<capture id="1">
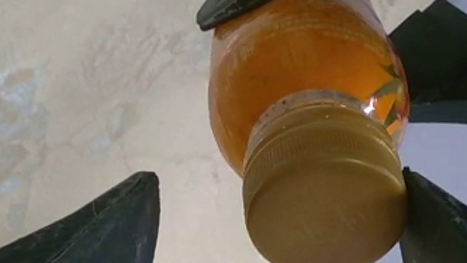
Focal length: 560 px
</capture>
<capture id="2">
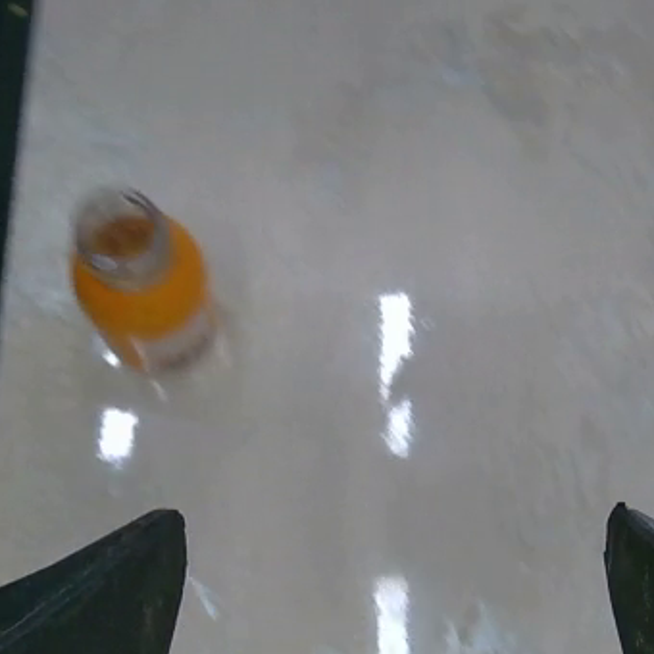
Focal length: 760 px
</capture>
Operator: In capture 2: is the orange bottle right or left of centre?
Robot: left
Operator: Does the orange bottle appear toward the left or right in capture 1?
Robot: right
